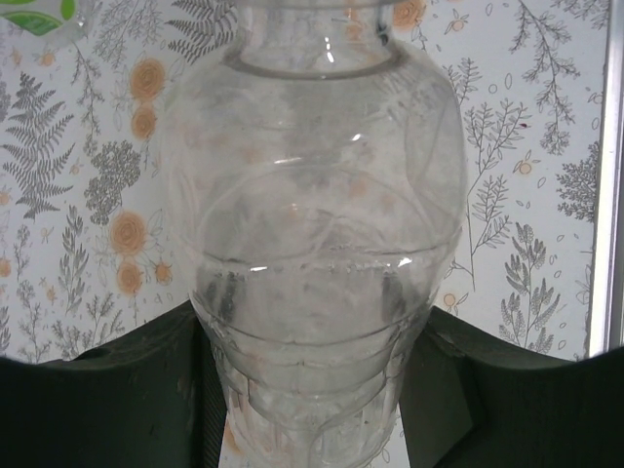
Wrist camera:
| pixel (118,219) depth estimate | 14.3 inches. |
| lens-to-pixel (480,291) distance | 10.8 inches. |
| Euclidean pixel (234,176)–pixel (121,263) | 6.4 inches. |
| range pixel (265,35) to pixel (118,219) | 8.5 inches. |
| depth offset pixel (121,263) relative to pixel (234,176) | 3.1 inches. |
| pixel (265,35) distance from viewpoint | 12.5 inches. |
